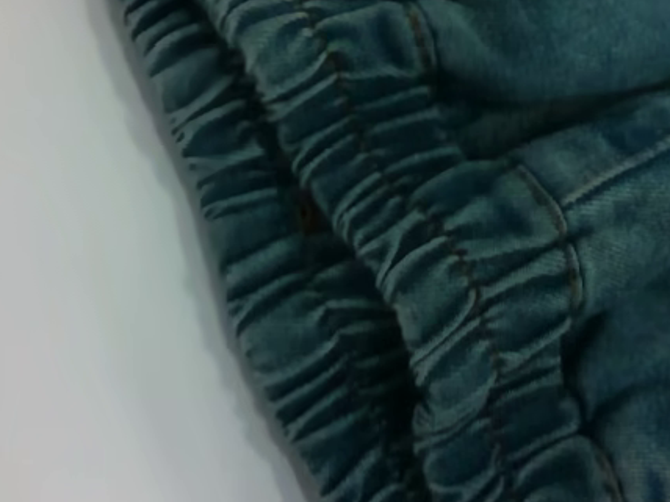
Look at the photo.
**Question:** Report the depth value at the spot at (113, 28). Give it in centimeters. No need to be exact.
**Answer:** 20 cm

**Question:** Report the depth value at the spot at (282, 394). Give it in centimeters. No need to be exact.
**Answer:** 19 cm

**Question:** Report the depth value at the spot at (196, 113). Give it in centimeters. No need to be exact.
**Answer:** 20 cm

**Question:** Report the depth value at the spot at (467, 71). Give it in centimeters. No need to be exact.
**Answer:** 21 cm

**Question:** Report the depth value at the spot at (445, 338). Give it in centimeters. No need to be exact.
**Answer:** 19 cm

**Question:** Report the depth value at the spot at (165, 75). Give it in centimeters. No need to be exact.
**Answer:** 20 cm

